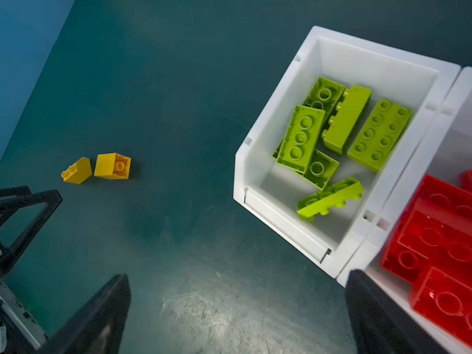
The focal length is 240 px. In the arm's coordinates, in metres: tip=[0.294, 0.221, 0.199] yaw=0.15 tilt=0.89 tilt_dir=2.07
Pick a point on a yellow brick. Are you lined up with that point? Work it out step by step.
Yellow brick: pixel (77, 173)
Where the gripper would land, going straight down: (295, 257)
Offset right in the image ~ -0.338 m
Offset up in the image ~ 0.119 m
Image right, in the arm's axes = (cos(yaw), sin(yaw)) = (cos(0.15), sin(0.15)) = (0.989, 0.149)
Image up, in the arm's axes = (-sin(yaw), cos(yaw)) = (-0.149, 0.989)
Move = offset right * image right + offset up * image up = -0.338 * (0.989, 0.149) + 0.119 * (-0.149, 0.989) = (-0.352, 0.067) m
New position = tip + move = (0.294, 0.221) + (-0.352, 0.067) = (-0.058, 0.288) m
Distance to move = sqrt((-0.352)**2 + 0.067**2) = 0.358 m
Lined up (within 0.02 m)? 0.358 >= 0.02, so no
